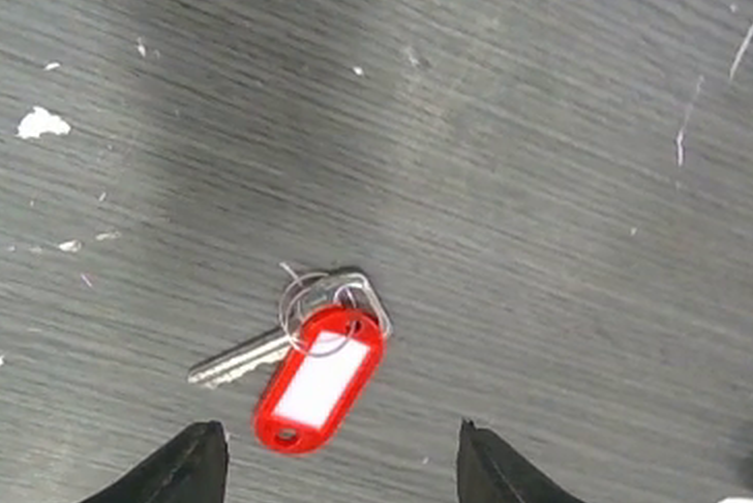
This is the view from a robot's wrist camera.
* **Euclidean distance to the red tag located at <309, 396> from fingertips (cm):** 6
